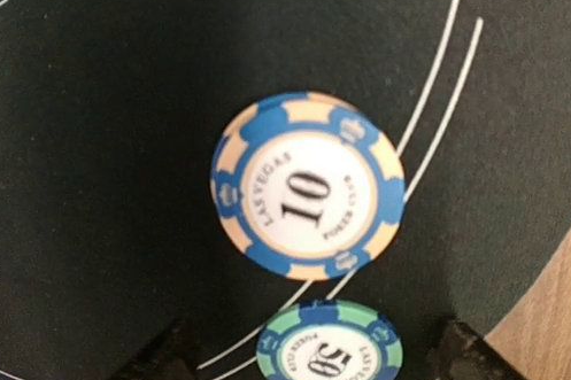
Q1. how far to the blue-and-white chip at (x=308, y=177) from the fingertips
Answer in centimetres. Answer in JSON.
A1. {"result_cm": 4.9}

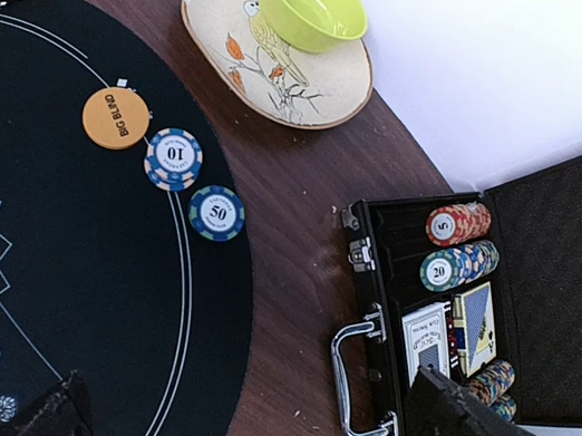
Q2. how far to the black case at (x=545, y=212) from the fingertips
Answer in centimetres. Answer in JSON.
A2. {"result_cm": 39.7}

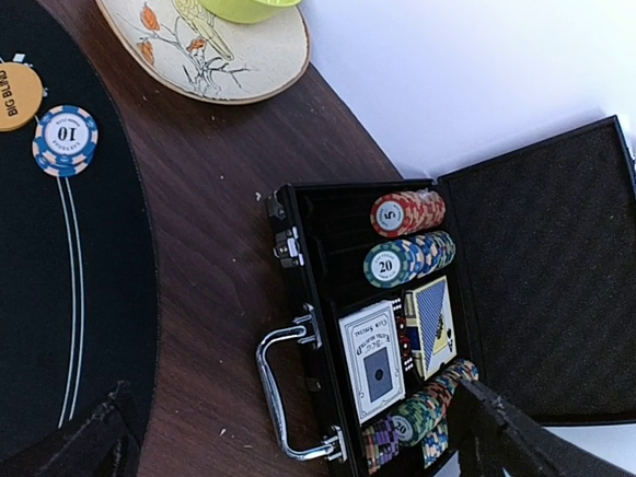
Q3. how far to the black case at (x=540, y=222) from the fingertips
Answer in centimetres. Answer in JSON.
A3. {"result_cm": 32.6}

